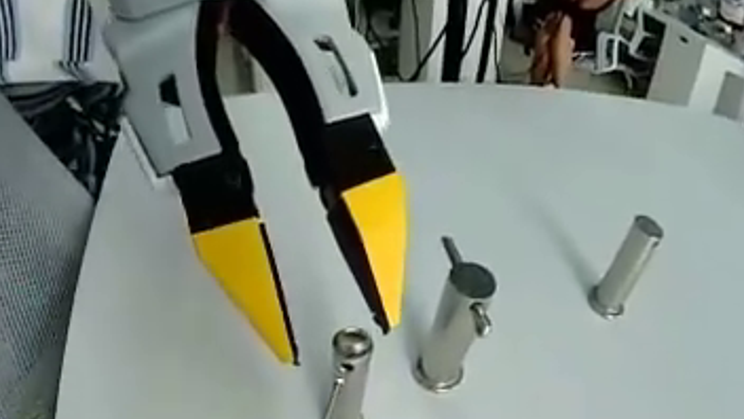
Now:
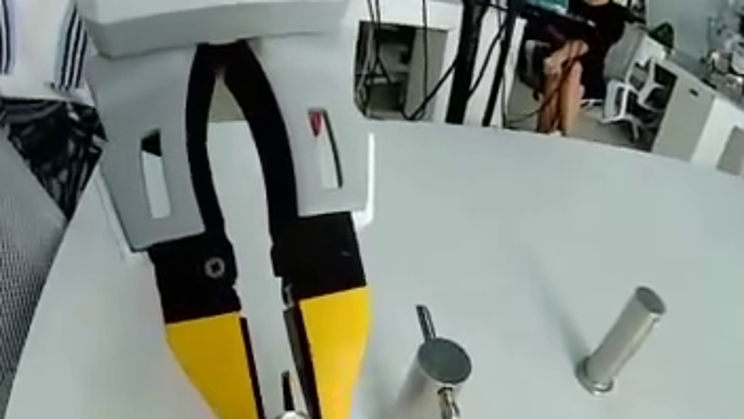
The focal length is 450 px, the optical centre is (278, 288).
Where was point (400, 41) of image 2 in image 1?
[388, 7]
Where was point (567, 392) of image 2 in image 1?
[580, 316]
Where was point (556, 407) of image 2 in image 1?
[573, 330]
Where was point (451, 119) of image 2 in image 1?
[446, 78]
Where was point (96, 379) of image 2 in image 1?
[147, 339]
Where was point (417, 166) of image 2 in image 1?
[419, 117]
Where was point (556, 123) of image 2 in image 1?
[549, 77]
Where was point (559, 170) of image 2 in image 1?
[554, 118]
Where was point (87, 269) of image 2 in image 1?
[123, 241]
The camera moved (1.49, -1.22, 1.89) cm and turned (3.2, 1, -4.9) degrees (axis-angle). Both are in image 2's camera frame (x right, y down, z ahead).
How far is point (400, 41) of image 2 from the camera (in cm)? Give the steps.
Match in image 1: (388, 7)
Lens distortion: too large to triangulate
Estimated depth ≈ 214.8 cm
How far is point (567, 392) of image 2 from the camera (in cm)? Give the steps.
Match in image 1: (580, 316)
Lens distortion: too large to triangulate
Estimated depth ≈ 20.2 cm
